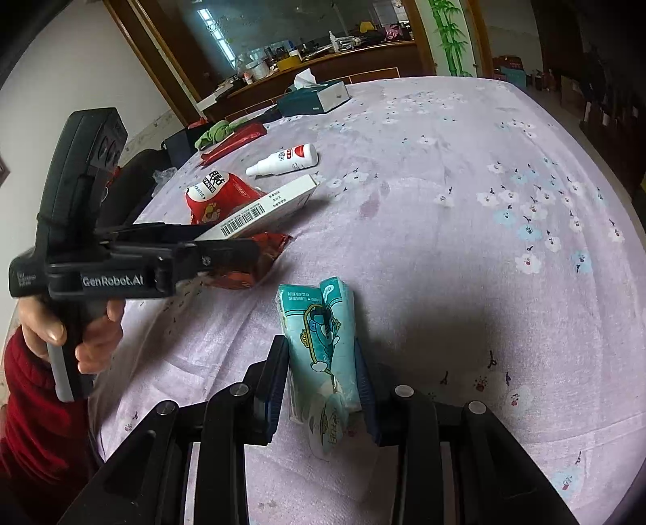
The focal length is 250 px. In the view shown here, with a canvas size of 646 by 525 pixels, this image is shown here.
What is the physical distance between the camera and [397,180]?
0.706 ft

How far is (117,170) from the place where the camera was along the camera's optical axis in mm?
1035

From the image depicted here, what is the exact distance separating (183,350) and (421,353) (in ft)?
0.624

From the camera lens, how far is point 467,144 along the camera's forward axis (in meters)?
0.216

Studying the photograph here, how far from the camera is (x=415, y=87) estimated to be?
0.390 metres

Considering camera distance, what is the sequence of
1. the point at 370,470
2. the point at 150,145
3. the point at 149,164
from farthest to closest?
the point at 150,145 → the point at 149,164 → the point at 370,470

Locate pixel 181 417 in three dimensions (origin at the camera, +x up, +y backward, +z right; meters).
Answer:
(-0.045, -0.062, -0.044)

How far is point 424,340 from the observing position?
12.7cm

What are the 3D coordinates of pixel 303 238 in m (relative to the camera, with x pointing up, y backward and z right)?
(0.035, -0.214, -0.013)

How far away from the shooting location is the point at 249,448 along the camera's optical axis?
123 millimetres

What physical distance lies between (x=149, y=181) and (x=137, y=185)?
0.081 m

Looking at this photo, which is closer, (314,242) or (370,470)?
(370,470)

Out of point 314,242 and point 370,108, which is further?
point 370,108

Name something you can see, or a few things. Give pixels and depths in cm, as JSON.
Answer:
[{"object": "teal cartoon-printed tissue pack", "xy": [321, 335], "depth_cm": 11.8}, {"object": "box", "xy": [271, 208], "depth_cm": 19.3}]

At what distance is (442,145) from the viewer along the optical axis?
8.96 inches

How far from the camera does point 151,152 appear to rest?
1.105 meters

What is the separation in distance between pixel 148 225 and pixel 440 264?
225 mm

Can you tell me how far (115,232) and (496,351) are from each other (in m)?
0.258
